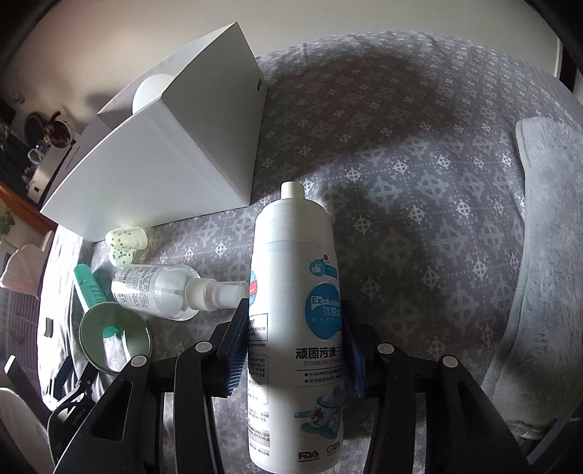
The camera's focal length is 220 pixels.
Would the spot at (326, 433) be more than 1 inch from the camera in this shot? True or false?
True

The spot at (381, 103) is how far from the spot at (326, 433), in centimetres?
approx 24 centimetres

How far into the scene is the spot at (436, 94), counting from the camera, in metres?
The spot at (436, 94) sits about 0.15 metres away.

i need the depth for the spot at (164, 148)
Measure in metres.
About 0.11 metres.

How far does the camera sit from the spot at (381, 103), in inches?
That's 6 inches.

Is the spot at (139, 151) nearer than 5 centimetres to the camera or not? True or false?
False

